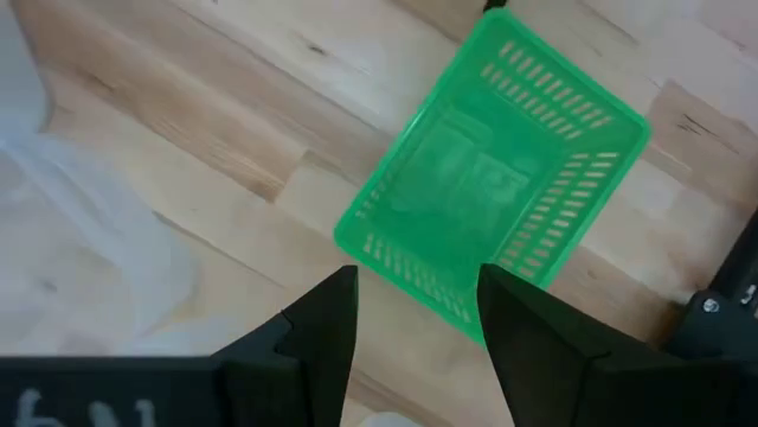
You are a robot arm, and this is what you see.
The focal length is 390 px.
- tool tip to the green basket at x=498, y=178: 0.175 metres
